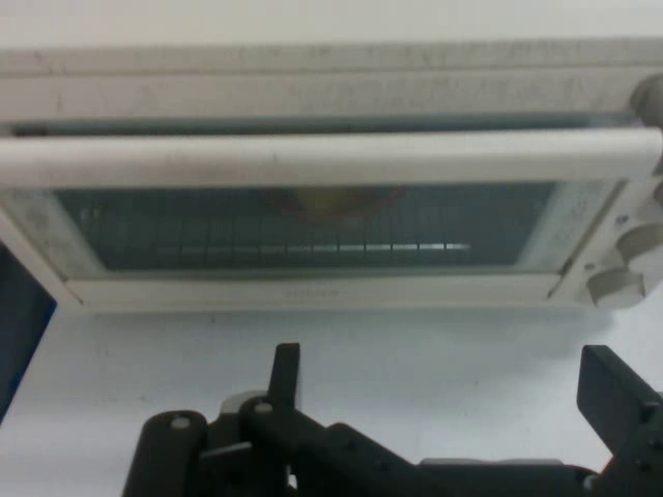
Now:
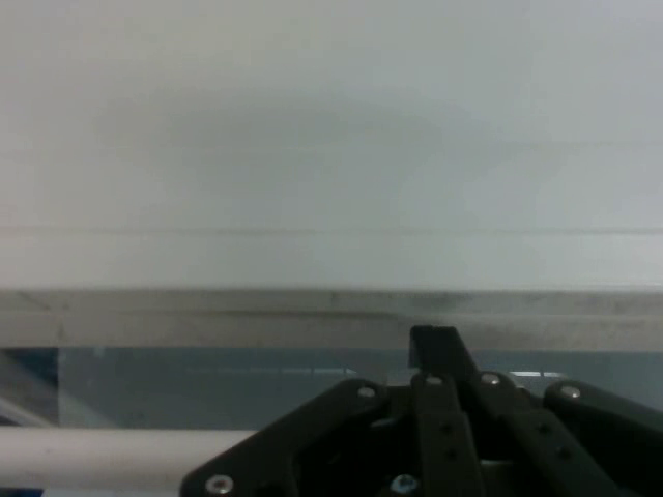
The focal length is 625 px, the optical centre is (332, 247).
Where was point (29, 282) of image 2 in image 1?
[39, 48]
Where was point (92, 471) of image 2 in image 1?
[82, 163]
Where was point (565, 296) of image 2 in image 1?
[390, 51]
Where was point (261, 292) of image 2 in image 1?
[193, 53]
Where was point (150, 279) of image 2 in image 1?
[120, 44]
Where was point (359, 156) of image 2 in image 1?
out of view
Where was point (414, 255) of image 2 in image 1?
[295, 29]
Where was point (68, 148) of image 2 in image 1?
out of view
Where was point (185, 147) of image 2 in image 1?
out of view
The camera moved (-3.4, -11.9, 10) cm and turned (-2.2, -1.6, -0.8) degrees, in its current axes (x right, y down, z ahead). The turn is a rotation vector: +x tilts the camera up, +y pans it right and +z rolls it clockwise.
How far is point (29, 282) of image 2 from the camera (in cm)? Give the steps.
Match in image 1: (39, 48)
Lens distortion: small
Without the rotation = (39, 48) rotated by (2.2, 1.6, 0.8) degrees = (59, 20)
Disparity in y = 20 - 282 = -262 px
Pixels from centre = 20 - 247 = -227 px
Depth = (focal length × move down - pixels from centre × move ahead) / disparity = (625 × (-11.9) - (-227) × 10) / (-262) = (-7437.5 - (-2270)) / (-262) = -5167.5 / (-262) = 19.7 cm
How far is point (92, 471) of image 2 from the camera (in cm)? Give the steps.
Match in image 1: (82, 163)
Lens distortion: small
Without the rotation = (82, 163) rotated by (2.2, 1.6, 0.8) degrees = (102, 136)
Disparity in y = 136 - 471 = -335 px
Pixels from centre = 136 - 247 = -111 px
Depth = (focal length × move down - pixels from centre × move ahead) / disparity = (625 × (-11.9) - (-111) × 10) / (-335) = (-7437.5 - (-1110)) / (-335) = -6327.5 / (-335) = 18.9 cm
